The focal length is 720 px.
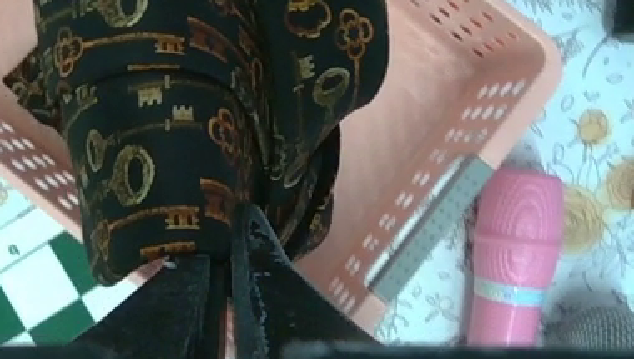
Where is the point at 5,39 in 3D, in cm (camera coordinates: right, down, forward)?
(-18.2, -8.2, 40.0)

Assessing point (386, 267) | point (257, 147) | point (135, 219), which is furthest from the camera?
point (386, 267)

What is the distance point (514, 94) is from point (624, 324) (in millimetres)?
139

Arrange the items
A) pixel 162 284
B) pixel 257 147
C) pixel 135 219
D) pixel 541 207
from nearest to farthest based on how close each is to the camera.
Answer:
pixel 162 284
pixel 135 219
pixel 257 147
pixel 541 207

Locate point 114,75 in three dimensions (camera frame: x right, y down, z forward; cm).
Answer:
(-3.8, -1.9, 13.1)

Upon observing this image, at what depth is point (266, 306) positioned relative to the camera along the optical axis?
9.1 cm

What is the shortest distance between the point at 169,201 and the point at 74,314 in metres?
0.318

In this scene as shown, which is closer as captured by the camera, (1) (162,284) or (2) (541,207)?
(1) (162,284)

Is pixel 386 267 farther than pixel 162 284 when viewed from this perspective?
Yes

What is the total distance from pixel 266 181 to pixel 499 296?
0.892 feet

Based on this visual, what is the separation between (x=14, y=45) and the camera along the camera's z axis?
0.400 metres

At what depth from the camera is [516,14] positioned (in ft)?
1.123

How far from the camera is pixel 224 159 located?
13.0cm

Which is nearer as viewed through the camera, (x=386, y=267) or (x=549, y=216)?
(x=386, y=267)

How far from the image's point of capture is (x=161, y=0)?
13.5 centimetres

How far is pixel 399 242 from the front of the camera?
0.352m

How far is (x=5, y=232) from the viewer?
40.5 centimetres

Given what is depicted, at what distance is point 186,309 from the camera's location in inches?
3.50

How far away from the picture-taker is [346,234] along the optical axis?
41.8 cm

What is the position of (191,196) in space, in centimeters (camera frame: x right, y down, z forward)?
(-2.2, 0.3, 12.5)

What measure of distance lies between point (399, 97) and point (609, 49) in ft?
0.412

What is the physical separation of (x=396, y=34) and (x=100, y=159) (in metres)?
0.312

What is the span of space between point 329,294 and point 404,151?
0.094m
